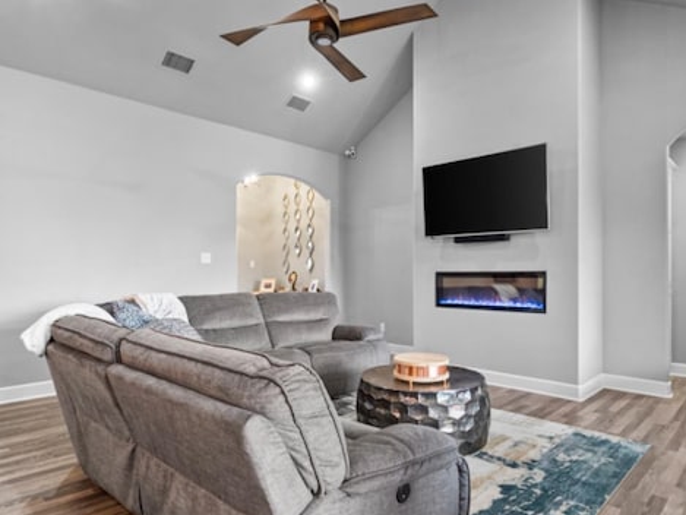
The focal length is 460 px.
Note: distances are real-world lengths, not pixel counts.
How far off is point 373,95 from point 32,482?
5.30 metres

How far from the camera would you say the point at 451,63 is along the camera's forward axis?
4989mm

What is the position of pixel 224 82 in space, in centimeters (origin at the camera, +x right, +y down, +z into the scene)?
(-127, -189, 518)

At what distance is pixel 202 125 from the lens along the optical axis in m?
5.57

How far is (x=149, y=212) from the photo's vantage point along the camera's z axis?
16.8ft

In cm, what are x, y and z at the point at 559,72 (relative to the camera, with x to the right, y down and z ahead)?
(195, -166, 417)

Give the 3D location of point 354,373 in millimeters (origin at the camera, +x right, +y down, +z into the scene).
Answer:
(106, 1000, 3942)

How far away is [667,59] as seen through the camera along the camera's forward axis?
4182 millimetres

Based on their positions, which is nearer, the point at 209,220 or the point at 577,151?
the point at 577,151

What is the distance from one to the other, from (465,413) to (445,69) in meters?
3.83

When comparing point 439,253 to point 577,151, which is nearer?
point 577,151

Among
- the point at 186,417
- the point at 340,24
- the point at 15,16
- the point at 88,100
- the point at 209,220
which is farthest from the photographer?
the point at 209,220

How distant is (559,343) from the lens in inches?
161

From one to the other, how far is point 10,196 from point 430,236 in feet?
13.0

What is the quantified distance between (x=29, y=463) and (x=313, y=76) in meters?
4.57

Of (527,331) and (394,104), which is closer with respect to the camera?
(527,331)

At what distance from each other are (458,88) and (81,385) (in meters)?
4.35

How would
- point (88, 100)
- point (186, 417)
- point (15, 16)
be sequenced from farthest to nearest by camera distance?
point (88, 100) → point (15, 16) → point (186, 417)

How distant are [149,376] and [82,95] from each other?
409cm

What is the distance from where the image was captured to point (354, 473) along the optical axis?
134cm

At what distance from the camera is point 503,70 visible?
14.9ft

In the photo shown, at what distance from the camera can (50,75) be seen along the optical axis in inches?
177

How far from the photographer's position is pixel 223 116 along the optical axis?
5617 mm
